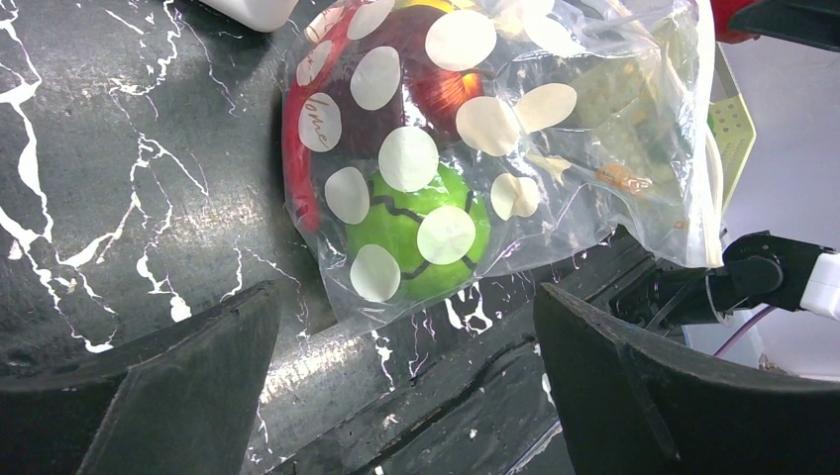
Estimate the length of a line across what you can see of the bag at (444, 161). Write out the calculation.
True span ≈ 20.6 cm
Endpoints: (284, 168), (707, 152)
Span in the image = sqrt((707 - 284)^2 + (168 - 152)^2) = 423 px
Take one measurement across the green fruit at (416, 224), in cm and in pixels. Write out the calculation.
True span ≈ 6.6 cm
Endpoints: (373, 189), (473, 271)
Span in the image = sqrt((473 - 373)^2 + (271 - 189)^2) = 129 px
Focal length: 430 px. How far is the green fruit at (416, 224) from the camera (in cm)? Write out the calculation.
Depth = focal length * true span / span in the image = 430 * 6.6 / 129 = 22.0 cm
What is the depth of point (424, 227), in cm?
20.3
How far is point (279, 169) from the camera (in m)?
0.249
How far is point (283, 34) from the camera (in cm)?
26.9
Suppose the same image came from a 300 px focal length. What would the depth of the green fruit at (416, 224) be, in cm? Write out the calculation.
Depth = focal length * true span / span in the image = 300 * 6.6 / 129 = 15.3 cm
